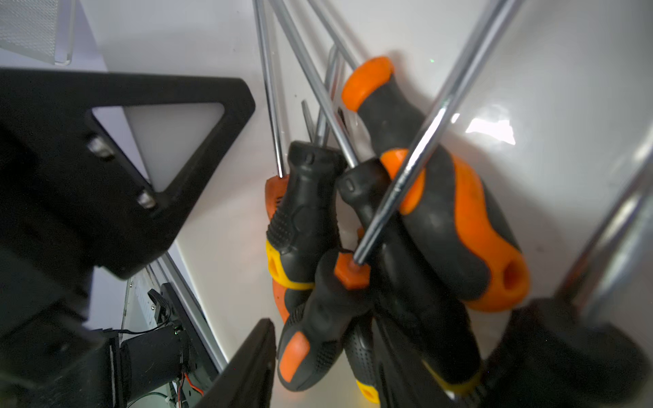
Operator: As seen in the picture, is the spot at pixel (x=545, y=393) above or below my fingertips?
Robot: The spot at pixel (x=545, y=393) appears below the fingertips in the picture.
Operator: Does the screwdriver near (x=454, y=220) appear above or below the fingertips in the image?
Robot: The screwdriver near (x=454, y=220) appears above the fingertips in the image.
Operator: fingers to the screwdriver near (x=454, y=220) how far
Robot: The fingertips are 0.066 m from the screwdriver near (x=454, y=220).
